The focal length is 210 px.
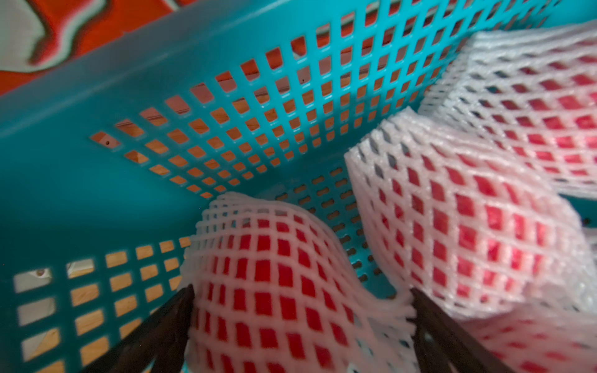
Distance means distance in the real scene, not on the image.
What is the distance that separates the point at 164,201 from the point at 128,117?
0.188 ft

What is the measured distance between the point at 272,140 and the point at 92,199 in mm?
89

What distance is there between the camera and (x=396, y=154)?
10.6 cm

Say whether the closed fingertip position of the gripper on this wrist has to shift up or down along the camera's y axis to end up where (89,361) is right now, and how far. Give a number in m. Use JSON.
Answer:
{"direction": "down", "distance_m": 0.019}

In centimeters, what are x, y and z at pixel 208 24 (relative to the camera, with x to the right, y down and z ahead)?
(-3.1, -4.8, 6.9)

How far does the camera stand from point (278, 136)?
12.5 centimetres

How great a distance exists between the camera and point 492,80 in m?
0.111

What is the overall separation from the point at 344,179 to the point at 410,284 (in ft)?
0.269

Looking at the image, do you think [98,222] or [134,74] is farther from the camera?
[98,222]

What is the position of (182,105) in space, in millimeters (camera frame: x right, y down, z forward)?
(-52, -30, 90)

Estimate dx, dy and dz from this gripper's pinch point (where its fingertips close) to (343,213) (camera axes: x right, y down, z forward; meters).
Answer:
(0.031, -0.027, 0.063)

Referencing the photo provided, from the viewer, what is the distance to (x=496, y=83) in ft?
0.362

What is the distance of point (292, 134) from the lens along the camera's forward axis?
128mm

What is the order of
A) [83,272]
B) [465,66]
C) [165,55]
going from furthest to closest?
[465,66] → [83,272] → [165,55]

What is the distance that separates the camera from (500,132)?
0.370 feet

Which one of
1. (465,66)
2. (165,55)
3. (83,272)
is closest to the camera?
(165,55)

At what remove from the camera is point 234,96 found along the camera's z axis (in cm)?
9.1

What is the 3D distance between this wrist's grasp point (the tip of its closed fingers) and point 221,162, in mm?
82

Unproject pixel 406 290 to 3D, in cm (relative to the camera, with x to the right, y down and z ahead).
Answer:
(5.0, 5.0, 10.1)

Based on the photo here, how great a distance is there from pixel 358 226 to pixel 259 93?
111 mm

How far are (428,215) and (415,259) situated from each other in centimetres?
2.0

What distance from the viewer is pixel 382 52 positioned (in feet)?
0.343

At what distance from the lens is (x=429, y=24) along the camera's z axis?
0.332ft

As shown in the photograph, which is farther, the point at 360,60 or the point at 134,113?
the point at 360,60

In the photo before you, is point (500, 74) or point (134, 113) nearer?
point (134, 113)

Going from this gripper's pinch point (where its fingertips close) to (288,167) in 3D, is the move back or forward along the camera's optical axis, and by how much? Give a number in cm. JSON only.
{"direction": "forward", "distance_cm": 5.9}

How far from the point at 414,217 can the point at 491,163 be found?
41mm
